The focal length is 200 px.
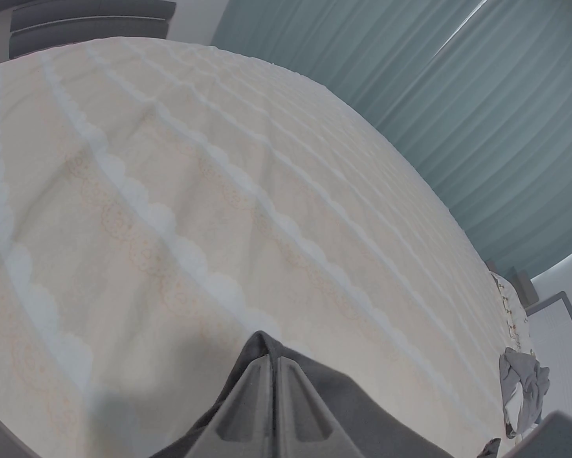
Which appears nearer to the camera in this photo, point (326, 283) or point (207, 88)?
point (326, 283)

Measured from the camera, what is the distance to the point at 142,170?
0.390 ft

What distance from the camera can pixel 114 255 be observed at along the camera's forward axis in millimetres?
81

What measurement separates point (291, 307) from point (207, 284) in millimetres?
52

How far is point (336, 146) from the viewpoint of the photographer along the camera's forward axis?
0.35 metres

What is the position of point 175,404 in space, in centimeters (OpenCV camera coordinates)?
(-4.6, 7.2, 5.8)

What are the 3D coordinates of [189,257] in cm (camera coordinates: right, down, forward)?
(-5.3, 1.5, 10.4)

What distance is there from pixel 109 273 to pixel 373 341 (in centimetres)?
17.9

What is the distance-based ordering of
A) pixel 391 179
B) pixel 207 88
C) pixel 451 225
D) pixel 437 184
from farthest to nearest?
pixel 437 184
pixel 451 225
pixel 391 179
pixel 207 88

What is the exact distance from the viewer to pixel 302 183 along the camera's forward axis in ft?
0.69

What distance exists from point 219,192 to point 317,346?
0.12m

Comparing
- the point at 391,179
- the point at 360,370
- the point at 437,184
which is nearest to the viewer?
the point at 360,370

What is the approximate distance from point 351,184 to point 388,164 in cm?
35.0

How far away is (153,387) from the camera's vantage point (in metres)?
0.06

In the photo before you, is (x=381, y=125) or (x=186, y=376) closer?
(x=186, y=376)

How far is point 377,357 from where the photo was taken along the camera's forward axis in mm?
131

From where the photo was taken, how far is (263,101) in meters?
0.32

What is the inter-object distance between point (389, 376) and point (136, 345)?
0.17 meters

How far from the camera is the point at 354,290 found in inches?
6.27

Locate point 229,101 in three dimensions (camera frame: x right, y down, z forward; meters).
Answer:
(-0.075, -0.180, 0.258)

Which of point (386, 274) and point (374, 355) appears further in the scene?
point (386, 274)

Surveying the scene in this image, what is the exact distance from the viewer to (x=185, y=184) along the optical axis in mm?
131

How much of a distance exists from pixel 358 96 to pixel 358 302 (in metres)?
1.51
